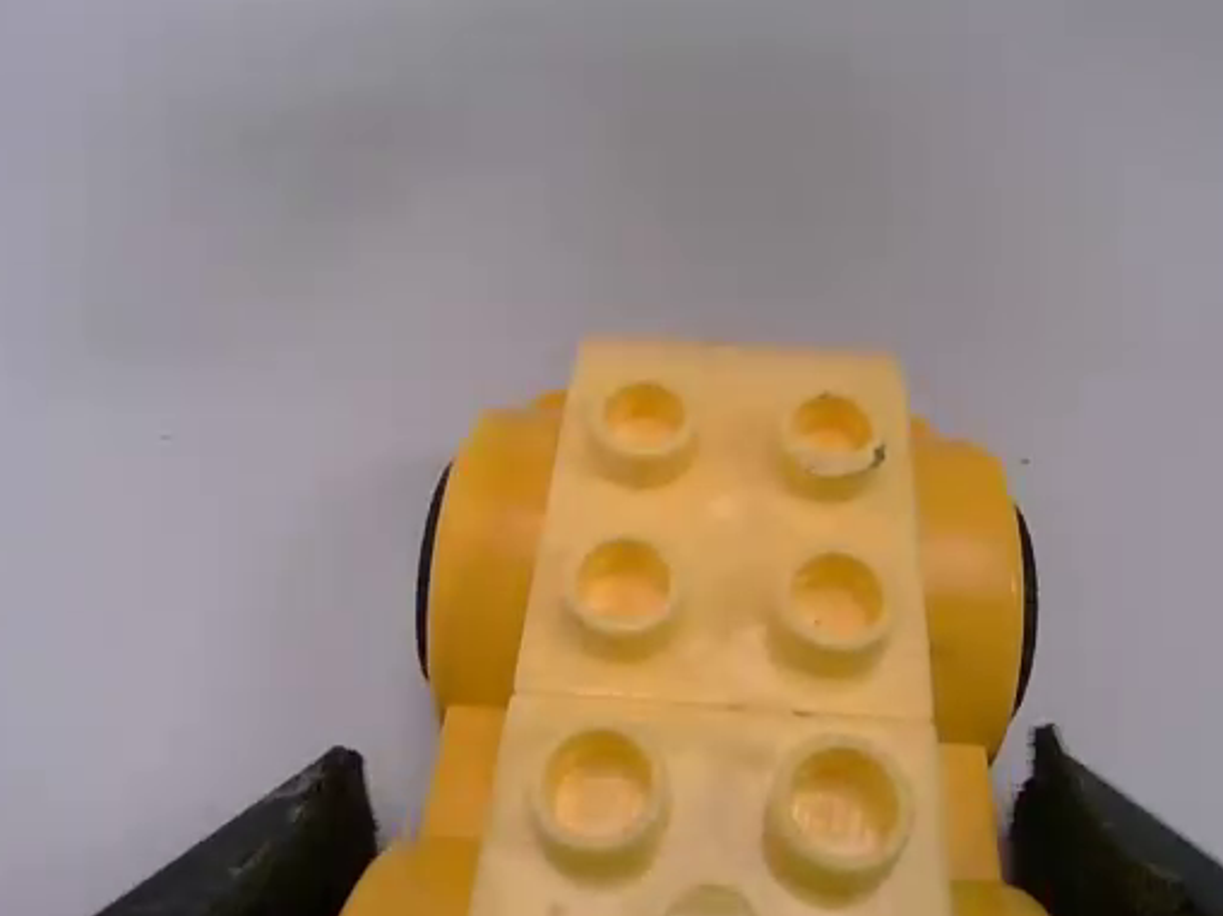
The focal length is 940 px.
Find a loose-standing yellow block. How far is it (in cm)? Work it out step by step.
Position in the image: (695, 866)
Edge pixels: (481, 864), (943, 864)
Size in the image = 943 - 481 = 462 px
Real size ≈ 3.0 cm
Distance = focal length * real size / size in the image = 940 * 3.0 / 462 = 6.1 cm
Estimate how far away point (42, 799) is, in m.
0.10
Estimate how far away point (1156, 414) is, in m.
0.14
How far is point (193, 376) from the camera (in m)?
0.14
